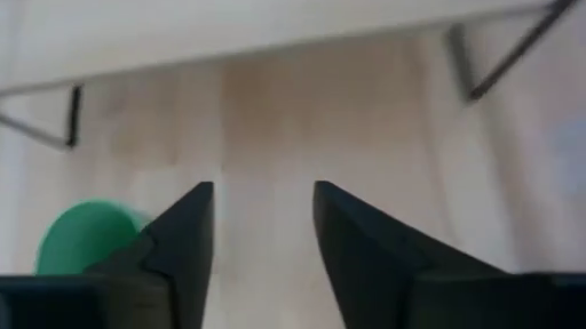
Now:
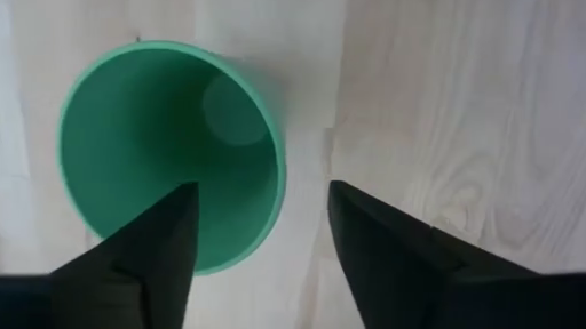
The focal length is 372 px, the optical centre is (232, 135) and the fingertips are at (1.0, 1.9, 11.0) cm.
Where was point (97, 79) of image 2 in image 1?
[65, 221]
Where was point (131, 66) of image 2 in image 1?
[84, 216]
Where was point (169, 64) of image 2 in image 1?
[105, 217]
